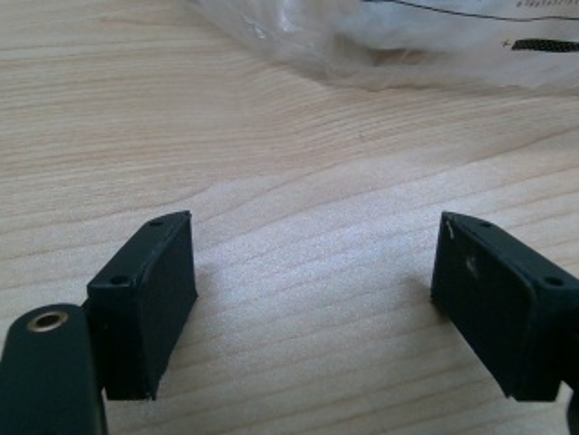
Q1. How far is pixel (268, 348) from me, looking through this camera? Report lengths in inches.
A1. 4 in, roughly.

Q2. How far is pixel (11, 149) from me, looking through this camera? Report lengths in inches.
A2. 5 in, roughly.

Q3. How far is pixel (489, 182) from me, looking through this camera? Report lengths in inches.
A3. 5 in, roughly.

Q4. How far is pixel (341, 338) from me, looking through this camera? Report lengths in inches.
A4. 4 in, roughly.

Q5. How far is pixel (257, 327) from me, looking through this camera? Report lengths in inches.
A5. 4 in, roughly.

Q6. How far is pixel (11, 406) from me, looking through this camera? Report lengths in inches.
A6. 2 in, roughly.

